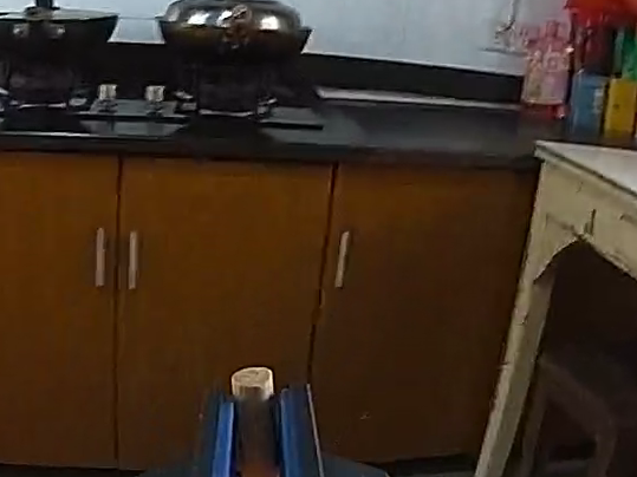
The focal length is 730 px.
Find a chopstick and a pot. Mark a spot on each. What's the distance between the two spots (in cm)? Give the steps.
Chopstick: pixel (252, 387), depth: about 12.1 cm
Pot: pixel (233, 25), depth: about 135.0 cm
Offset across the image: about 41.2 cm
Depth offset = 135.0 - 12.1 = 122.9 cm
Distance = sqrt(offset across the image^2 + depth offset^2) = sqrt(41.2^2 + 122.9^2) = 129.6 cm
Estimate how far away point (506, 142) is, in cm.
142.8
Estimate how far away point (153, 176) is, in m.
1.23
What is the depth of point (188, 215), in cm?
126.1
